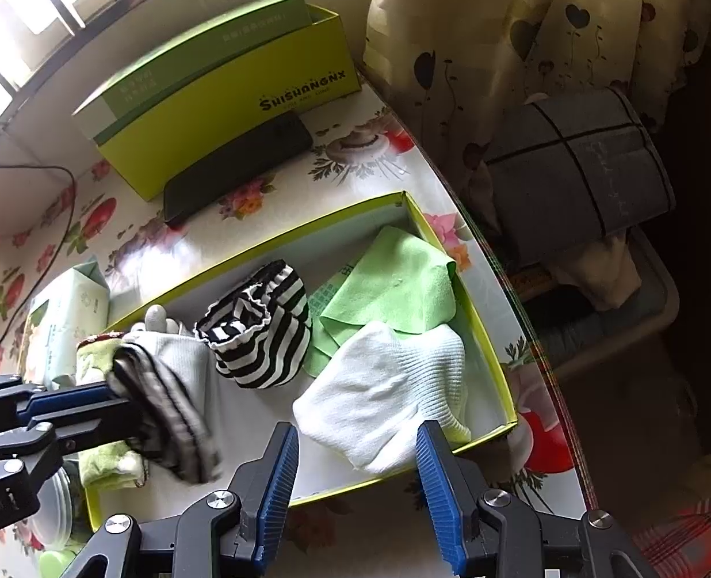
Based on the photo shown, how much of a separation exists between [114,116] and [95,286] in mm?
168

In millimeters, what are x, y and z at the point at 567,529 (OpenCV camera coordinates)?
(53, 56, 60)

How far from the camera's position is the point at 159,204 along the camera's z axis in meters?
0.344

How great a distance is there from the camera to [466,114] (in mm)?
363

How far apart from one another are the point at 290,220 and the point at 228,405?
148 millimetres

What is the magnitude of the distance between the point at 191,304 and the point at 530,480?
24.4cm

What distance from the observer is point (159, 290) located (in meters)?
0.278

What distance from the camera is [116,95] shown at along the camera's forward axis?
0.794 feet

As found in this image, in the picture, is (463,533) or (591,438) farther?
(591,438)

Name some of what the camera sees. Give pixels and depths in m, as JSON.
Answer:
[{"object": "white sock", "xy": [390, 392], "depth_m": 0.159}, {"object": "green cloth", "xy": [402, 288], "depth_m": 0.214}, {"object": "black phone", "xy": [241, 167], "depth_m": 0.314}, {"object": "open yellow-green box", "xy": [494, 363], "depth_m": 0.156}, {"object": "wipes pack", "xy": [68, 317], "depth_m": 0.224}, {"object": "rolled black-and-white striped sock", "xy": [264, 334], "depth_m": 0.175}]

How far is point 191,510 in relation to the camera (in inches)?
2.56

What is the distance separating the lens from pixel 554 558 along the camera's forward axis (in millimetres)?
55

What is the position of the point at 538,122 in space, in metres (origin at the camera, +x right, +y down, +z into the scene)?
(0.273, -0.262, 0.444)

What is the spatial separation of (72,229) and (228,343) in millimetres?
441

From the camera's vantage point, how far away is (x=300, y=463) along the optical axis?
0.599 feet

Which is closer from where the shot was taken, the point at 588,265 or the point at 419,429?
the point at 419,429

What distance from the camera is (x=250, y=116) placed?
332 millimetres

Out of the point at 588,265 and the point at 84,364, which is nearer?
the point at 84,364
